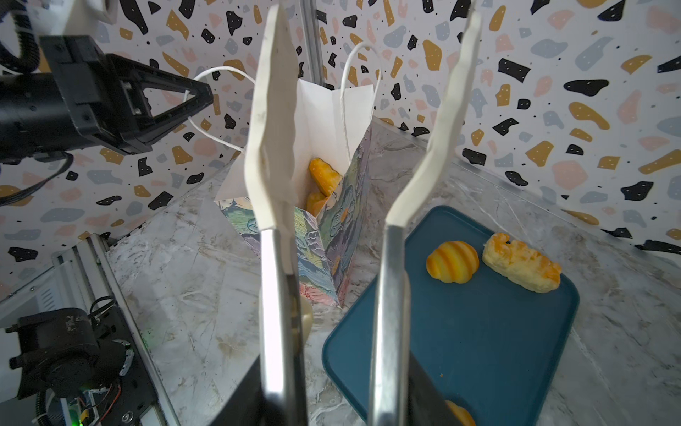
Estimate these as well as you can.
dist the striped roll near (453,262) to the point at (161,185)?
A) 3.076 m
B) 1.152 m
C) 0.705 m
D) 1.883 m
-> C
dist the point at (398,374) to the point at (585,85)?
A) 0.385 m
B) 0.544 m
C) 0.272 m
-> B
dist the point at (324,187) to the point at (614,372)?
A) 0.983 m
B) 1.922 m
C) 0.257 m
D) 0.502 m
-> D
